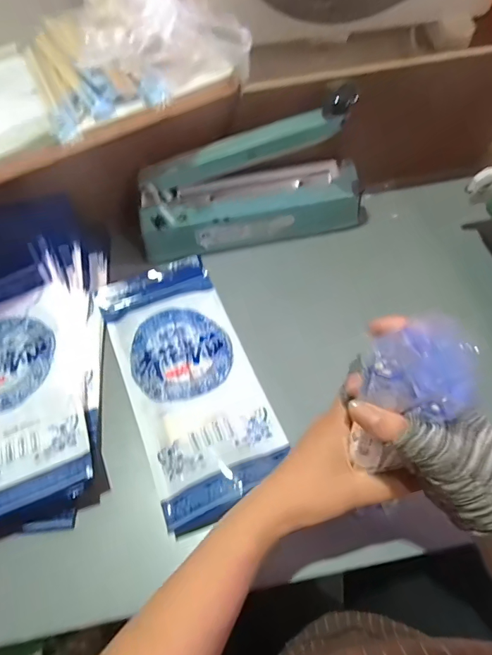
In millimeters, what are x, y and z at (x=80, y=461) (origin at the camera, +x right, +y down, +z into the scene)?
(-165, 134, 408)

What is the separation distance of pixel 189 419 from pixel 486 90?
0.736 m

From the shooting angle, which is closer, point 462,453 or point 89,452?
point 462,453

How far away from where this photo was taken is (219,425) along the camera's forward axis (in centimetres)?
42.5

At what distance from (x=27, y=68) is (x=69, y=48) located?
2.23 inches

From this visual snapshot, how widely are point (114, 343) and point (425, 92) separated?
73.9 cm

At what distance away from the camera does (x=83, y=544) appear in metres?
0.409

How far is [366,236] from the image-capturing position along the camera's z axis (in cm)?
61.5

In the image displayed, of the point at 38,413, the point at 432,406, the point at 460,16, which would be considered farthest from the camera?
the point at 460,16

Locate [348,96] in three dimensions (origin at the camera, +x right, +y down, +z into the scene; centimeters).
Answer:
(11.6, -26.2, 46.5)

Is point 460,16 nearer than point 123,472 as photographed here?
No

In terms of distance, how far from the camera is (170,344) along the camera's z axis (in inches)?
18.96

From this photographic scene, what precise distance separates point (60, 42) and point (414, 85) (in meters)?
0.633

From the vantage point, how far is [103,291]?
0.551 meters

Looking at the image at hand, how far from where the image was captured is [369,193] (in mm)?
664

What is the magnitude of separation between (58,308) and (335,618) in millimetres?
484

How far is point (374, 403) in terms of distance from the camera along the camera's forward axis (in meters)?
0.252

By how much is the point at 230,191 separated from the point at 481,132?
52.5 cm

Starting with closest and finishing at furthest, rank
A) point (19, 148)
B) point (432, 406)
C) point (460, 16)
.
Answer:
point (432, 406)
point (19, 148)
point (460, 16)

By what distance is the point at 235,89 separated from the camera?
468mm

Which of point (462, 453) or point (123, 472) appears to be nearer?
point (462, 453)

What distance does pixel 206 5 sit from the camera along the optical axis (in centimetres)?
50.2

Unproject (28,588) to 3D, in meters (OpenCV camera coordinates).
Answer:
(-0.207, 0.248, 0.390)
